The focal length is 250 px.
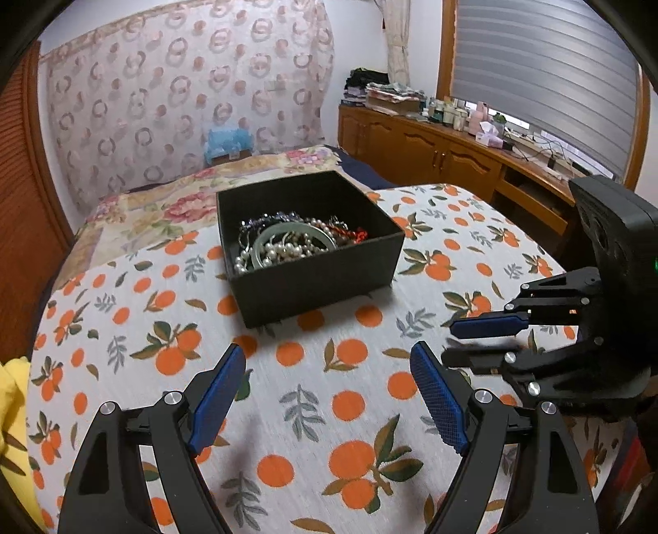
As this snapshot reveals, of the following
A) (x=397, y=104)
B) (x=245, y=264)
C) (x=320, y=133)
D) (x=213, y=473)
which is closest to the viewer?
(x=213, y=473)

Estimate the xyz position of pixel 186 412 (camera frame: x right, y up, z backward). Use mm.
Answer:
(-48, -45, -67)

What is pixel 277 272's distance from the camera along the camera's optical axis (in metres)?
0.15

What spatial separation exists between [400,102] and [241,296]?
5.875ft

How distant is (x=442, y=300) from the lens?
8.28 inches

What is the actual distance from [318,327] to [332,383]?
46 millimetres

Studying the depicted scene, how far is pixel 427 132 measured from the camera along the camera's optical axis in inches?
49.41

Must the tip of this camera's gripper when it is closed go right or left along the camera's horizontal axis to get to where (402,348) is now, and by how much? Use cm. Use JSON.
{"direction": "right", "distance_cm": 5.4}

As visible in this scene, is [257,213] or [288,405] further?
[257,213]

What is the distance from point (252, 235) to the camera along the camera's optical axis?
0.780 feet

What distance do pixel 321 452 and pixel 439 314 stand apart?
0.14 meters

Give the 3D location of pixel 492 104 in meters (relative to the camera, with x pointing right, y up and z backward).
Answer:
(1.111, 1.197, -1.132)

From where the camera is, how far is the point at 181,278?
215 millimetres

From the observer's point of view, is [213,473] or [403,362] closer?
[213,473]

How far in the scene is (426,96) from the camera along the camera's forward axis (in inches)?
58.37

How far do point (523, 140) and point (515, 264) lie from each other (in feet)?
4.83

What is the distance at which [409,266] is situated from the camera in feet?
0.78

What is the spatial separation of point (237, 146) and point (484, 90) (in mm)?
1856

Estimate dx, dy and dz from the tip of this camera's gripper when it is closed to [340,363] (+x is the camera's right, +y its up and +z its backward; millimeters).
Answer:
(8, -23, -37)

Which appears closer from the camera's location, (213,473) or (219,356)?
(213,473)

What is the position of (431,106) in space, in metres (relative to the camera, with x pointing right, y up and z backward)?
(0.748, 1.276, -1.429)

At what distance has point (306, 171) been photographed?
1.15 m

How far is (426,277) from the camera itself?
0.23 metres

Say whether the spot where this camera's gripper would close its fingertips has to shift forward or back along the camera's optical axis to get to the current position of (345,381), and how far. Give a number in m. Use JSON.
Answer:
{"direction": "forward", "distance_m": 0.027}

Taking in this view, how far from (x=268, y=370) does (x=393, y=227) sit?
14.0cm

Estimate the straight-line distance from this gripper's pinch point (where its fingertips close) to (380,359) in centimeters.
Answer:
5.7

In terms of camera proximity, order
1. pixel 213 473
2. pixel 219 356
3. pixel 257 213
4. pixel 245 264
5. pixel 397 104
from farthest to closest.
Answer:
pixel 397 104 → pixel 257 213 → pixel 245 264 → pixel 219 356 → pixel 213 473
